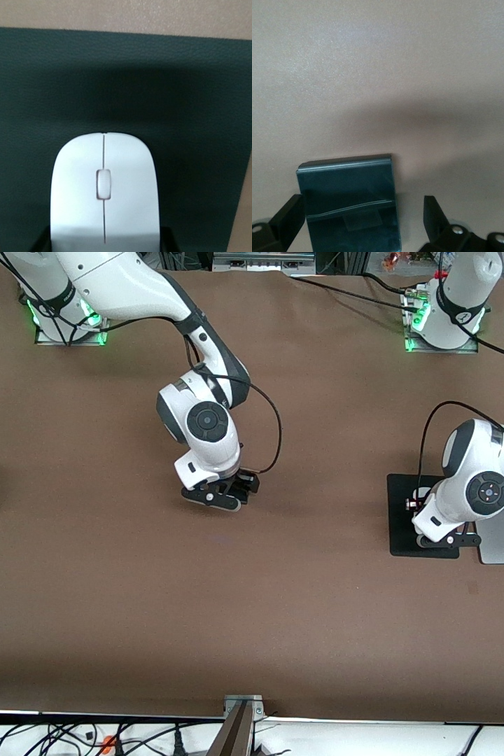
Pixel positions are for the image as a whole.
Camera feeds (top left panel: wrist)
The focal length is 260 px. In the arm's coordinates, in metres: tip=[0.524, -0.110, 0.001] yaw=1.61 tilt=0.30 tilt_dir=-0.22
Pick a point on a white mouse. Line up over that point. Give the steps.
White mouse: at (103, 199)
Going straight down, the gripper lands at: (108, 238)
Error right in the picture: about 0.002 m
Error up in the picture: about 0.039 m
Picture right, in the arm's axes = (cos(yaw), sin(yaw)) = (cos(1.61), sin(1.61)) = (-0.039, 0.999)
Picture up, in the arm's axes = (-sin(yaw), cos(yaw)) = (-0.999, -0.039)
Move = error right * picture right + error up * picture up = 0.002 * (-0.039, 0.999) + 0.039 * (-0.999, -0.039) = (-0.039, 0.000) m
New position = tip + move = (0.524, -0.110) + (-0.039, 0.000) = (0.485, -0.110) m
Length of the move = sqrt((-0.039)^2 + 0.000^2) = 0.039 m
Lined up already (within 0.02 m)? 0.039 >= 0.02, so no
